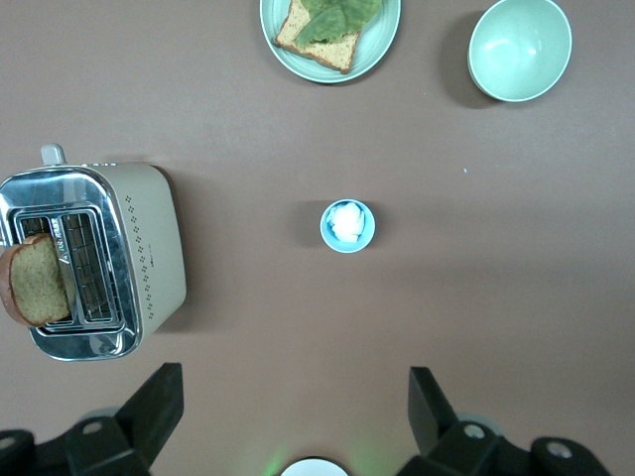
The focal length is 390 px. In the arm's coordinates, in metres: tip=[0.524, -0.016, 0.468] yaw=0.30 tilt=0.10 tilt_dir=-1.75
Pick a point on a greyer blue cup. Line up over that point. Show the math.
Greyer blue cup: at (347, 226)
Going straight down, the gripper lands at: (325, 236)
Gap right in the picture ≈ 0.033 m
Gap up in the picture ≈ 0.011 m
Picture right, in the arm's axes = (cos(yaw), sin(yaw)) = (cos(0.30), sin(0.30)) = (0.955, 0.296)
Picture up, in the arm's axes = (-sin(yaw), cos(yaw)) = (-0.296, 0.955)
Move = gap right × picture right + gap up × picture up = 0.033 × (0.955, 0.296) + 0.011 × (-0.296, 0.955) = (0.028, 0.020) m
New position = tip + move = (0.524, -0.016) + (0.028, 0.020) = (0.552, 0.004) m
Length of the move = √(0.028² + 0.020²) = 0.034 m
Lined up to begin with (within 0.02 m)? 0.034 ≥ 0.02, so no
